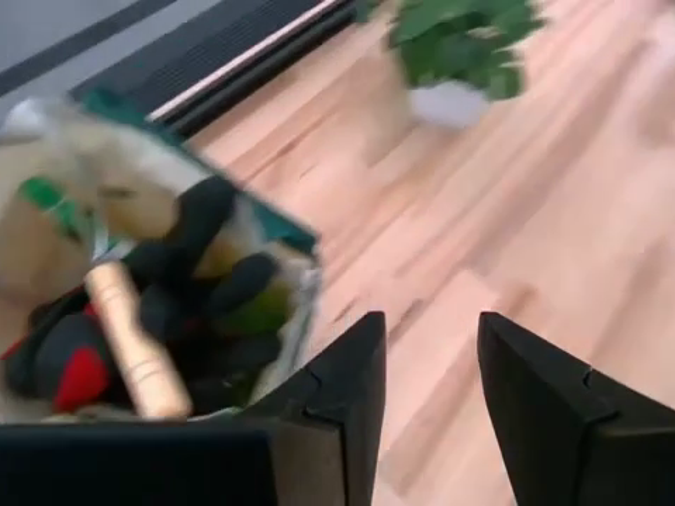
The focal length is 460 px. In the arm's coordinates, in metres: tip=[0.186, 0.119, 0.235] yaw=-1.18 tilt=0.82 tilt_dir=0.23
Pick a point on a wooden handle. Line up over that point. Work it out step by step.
Wooden handle: pixel (156, 388)
Spot straight below the gripper: (350, 434)
Gap right in the picture ≈ -0.095 m
Gap up in the picture ≈ 0.005 m
Picture right, in the arm's axes = (cos(yaw), sin(yaw)) = (cos(-1.18), sin(-1.18)) = (0.381, -0.925)
Picture up, in the arm's axes = (-sin(yaw), cos(yaw)) = (0.925, 0.381)
Move = gap right × picture right + gap up × picture up = -0.095 × (0.381, -0.925) + 0.005 × (0.925, 0.381) = (-0.032, 0.090) m
Target = tip + move = (0.186, 0.119) + (-0.032, 0.090) = (0.154, 0.209) m
Length of the move = √((-0.032)² + 0.090²) = 0.096 m
Lined up already (within 0.02 m)? 0.096 ≥ 0.02, so no
